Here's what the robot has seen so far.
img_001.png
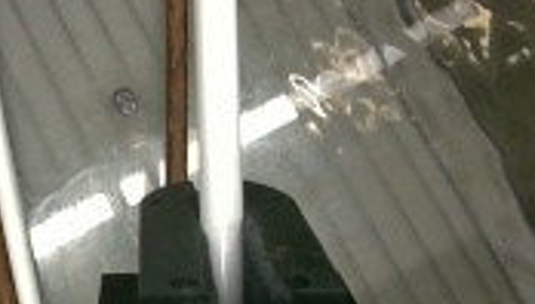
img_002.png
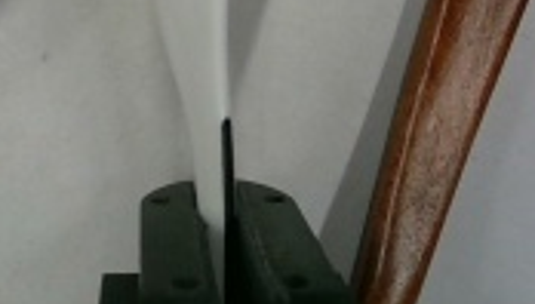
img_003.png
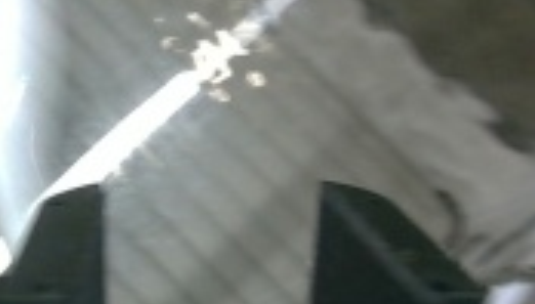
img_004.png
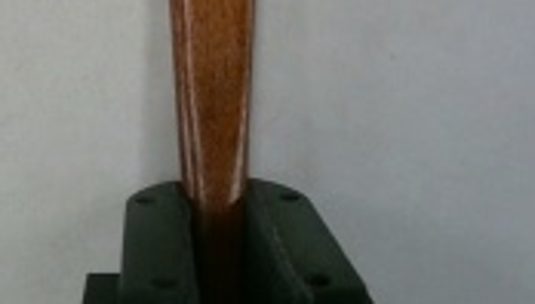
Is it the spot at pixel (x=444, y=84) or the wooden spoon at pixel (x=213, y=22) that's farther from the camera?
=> The spot at pixel (x=444, y=84)
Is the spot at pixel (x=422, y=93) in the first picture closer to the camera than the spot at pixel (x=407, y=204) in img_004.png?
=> No
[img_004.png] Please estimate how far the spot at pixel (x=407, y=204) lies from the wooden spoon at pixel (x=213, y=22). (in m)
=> 0.047 m
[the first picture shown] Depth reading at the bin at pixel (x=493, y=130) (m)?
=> 0.180 m
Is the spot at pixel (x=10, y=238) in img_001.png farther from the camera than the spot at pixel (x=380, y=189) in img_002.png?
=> Yes
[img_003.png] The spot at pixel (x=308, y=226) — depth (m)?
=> 0.198 m
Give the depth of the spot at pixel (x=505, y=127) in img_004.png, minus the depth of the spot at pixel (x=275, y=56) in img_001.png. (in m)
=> -0.083 m
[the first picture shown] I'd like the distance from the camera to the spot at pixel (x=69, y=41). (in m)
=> 0.189 m
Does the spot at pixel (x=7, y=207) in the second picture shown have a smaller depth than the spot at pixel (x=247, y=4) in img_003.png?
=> Yes
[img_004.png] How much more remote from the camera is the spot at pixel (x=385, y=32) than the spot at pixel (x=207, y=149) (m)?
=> 0.024 m
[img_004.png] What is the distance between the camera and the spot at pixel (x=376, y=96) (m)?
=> 0.114 m
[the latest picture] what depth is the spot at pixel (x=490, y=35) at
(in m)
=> 0.118 m
